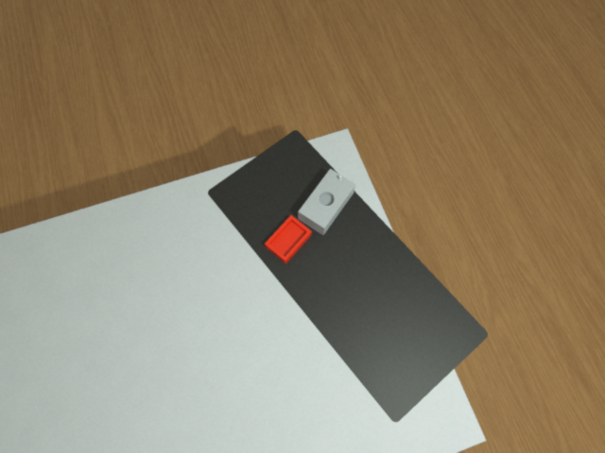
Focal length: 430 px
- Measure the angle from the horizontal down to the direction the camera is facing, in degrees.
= 70
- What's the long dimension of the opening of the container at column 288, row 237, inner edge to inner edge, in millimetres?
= 79
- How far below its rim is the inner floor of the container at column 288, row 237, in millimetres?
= 16
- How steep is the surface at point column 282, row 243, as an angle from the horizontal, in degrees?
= 0
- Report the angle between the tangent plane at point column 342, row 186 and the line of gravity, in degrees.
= 90
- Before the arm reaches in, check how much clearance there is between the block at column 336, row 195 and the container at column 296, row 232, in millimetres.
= 10
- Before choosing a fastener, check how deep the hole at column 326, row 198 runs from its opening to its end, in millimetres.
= 17
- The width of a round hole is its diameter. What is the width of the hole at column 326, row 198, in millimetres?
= 36
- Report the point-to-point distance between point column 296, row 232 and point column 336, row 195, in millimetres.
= 128
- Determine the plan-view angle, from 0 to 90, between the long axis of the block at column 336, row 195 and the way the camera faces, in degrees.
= 34
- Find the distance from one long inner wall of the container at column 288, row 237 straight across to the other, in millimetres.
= 49
